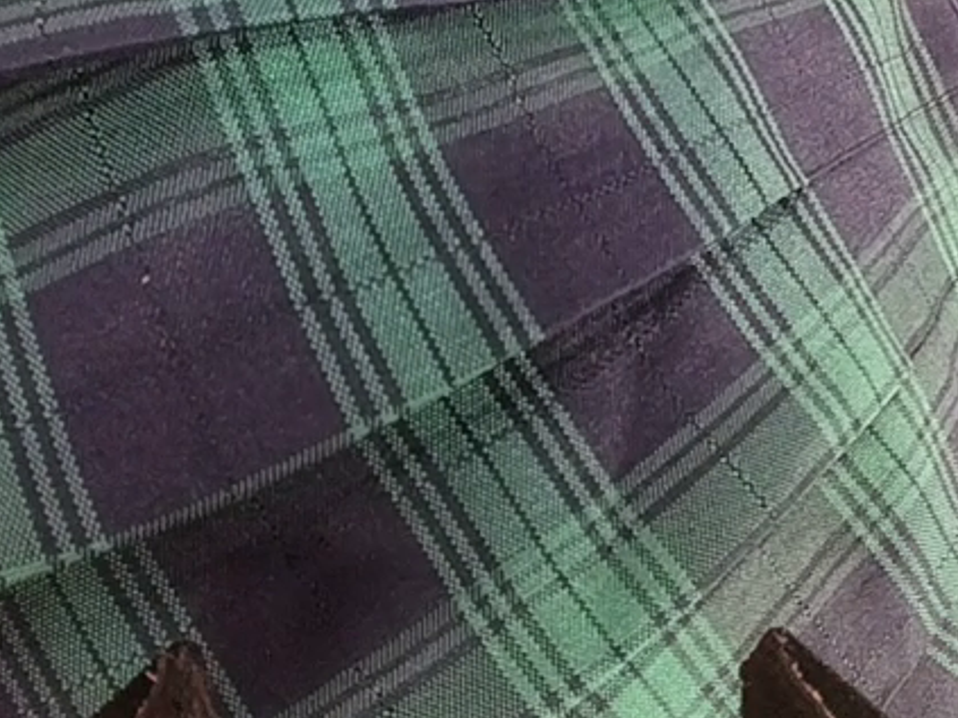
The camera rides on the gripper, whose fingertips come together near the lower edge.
Input: What is the two-direction offset between the gripper axis and the tartan at <440, 223>, in centimeters? Round it.
Output: 1 cm left and 4 cm up.
Input: how far do I still have to push forward to be even with the tartan at <440, 223>
(Unit: centimeters) Round it.
Output: About 7 cm.
